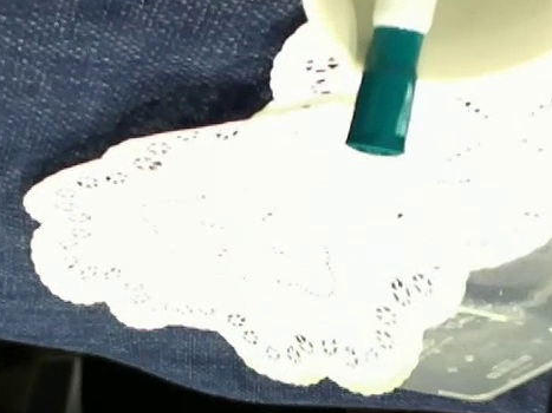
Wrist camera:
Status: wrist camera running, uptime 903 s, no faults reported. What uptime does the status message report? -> 903 s
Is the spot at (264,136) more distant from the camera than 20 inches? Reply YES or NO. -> NO
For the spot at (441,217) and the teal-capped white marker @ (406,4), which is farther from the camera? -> The spot at (441,217) is the farther one.
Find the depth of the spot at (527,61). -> About 10.7 inches from the camera.
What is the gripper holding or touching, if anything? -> Can't tell from this view
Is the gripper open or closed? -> Its jaws can't be clearly seen, so it isn't possible to tell.
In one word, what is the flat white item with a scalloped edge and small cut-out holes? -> Doily
